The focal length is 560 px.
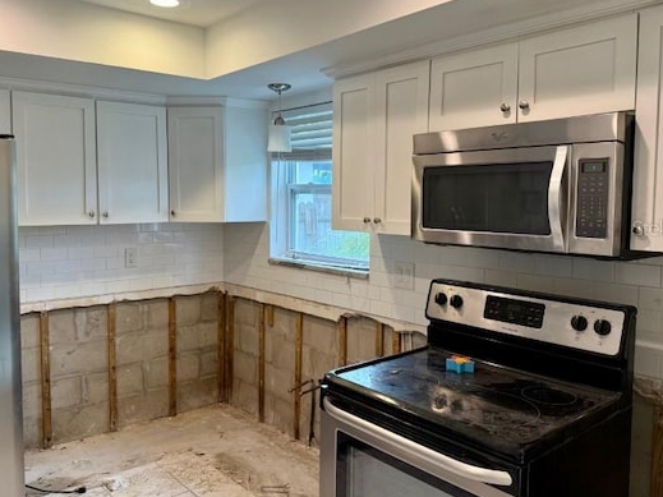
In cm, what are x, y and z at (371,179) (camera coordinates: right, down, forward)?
(18, -31, 250)

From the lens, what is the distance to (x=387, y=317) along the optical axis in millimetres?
2844

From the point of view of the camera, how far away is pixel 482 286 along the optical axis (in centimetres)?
219

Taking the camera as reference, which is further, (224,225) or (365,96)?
(224,225)

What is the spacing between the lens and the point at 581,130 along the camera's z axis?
1.68 m

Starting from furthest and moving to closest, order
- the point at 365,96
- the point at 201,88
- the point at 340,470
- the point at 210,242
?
the point at 210,242
the point at 201,88
the point at 365,96
the point at 340,470

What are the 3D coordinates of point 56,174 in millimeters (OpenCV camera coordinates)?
(-1517, -409, 3039)

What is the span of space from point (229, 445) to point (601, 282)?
2.34 meters

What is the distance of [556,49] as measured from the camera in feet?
6.01

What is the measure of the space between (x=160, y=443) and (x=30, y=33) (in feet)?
7.80

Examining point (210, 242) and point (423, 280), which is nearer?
point (423, 280)

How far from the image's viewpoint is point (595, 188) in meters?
1.66

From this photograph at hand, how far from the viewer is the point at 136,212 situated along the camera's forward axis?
3.37 metres

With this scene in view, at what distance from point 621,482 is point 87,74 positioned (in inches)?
113

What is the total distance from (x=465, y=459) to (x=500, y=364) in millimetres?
646

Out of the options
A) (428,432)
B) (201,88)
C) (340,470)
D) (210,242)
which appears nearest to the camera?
(428,432)

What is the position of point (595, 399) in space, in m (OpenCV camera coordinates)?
(0.82, 0.47, 1.79)

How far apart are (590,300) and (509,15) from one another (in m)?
0.99

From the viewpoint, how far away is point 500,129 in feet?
6.19

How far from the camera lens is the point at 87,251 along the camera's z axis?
344 centimetres

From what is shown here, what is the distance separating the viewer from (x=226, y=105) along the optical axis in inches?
135

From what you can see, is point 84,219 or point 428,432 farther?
point 84,219

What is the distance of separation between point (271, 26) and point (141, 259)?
1875 millimetres
